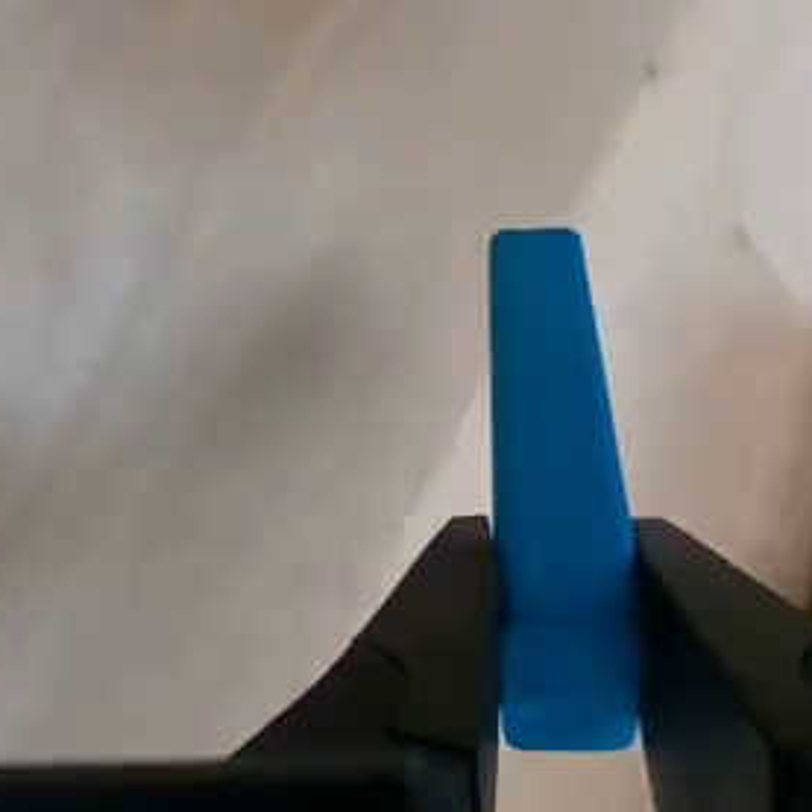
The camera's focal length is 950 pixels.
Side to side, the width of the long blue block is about 1.4 cm.
